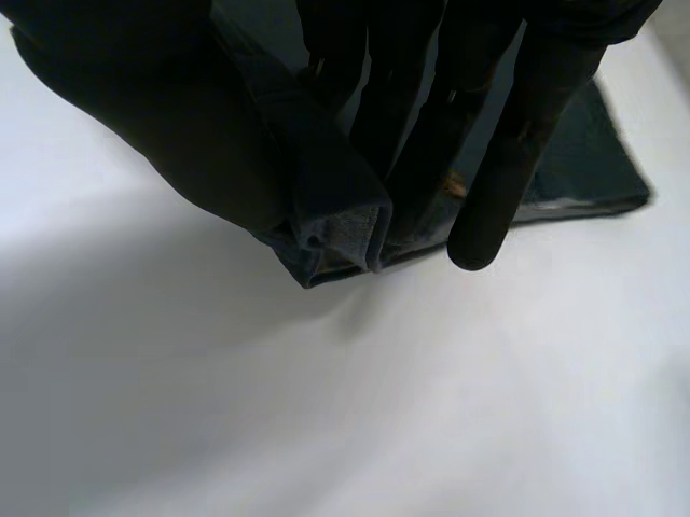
<question>How far does the camera sit from the surface at (130, 206) in centimeters?</question>
<answer>16.9cm.</answer>
<question>How far does the camera sit from the surface at (650, 93) in centimeters?</question>
<answer>47.9cm.</answer>
<question>How far does the camera sit from the surface at (378, 495) in centimeters?</question>
<answer>17.6cm.</answer>
<question>How far does the camera sit from the surface at (658, 212) in centimeters?</question>
<answer>38.4cm.</answer>
